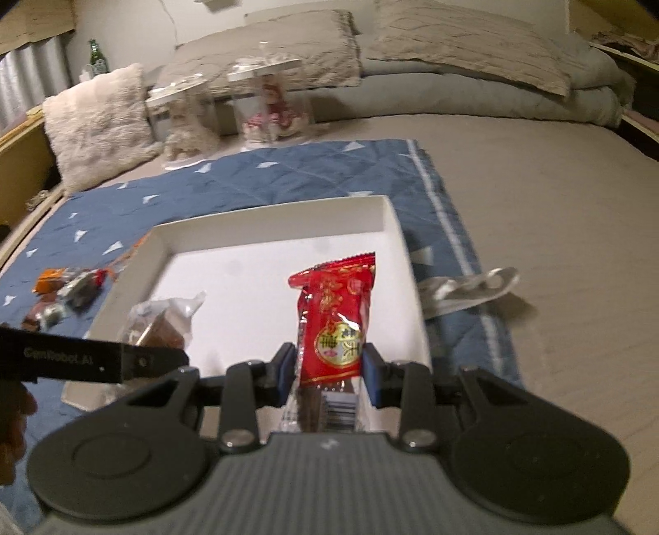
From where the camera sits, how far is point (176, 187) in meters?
0.574

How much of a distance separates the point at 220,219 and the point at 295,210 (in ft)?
0.328

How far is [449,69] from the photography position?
0.718 m

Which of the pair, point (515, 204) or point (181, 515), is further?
point (515, 204)

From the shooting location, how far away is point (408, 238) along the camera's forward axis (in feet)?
1.211

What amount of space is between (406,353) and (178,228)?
1.093ft

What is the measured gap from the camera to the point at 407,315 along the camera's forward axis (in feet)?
0.831

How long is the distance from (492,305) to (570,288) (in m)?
0.131

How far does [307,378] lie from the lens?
5.02 inches

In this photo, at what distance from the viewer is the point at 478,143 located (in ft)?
2.012

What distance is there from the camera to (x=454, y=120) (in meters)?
0.743

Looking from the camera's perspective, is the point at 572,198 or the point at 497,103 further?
the point at 497,103

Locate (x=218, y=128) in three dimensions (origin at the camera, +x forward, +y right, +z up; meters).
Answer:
(0.797, -0.335, 0.454)

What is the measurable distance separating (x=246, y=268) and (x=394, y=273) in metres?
0.175

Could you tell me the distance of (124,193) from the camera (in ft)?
2.002

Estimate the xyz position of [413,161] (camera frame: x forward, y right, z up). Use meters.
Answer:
(0.514, 0.152, 0.216)

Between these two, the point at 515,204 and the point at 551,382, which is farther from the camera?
the point at 515,204

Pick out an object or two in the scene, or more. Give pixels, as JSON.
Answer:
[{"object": "pastry", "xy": [165, 321]}, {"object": "red snack packet", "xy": [335, 321]}, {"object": "crumpled clear wrapper", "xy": [470, 288]}]
